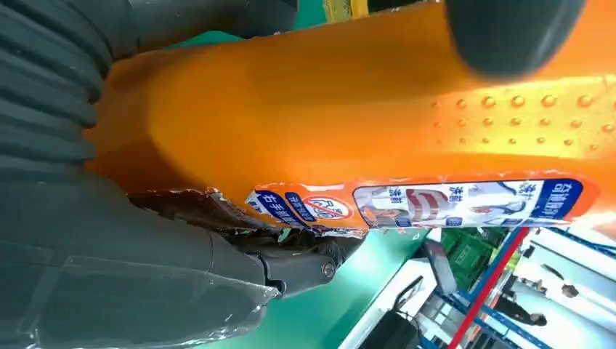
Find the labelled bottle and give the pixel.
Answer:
(327, 109)

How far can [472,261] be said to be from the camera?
101.59 inches

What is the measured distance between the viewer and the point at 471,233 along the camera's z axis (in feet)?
9.08

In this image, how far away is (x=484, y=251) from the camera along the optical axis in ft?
8.65

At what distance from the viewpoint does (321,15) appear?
12.75 inches

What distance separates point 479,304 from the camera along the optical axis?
232.4cm
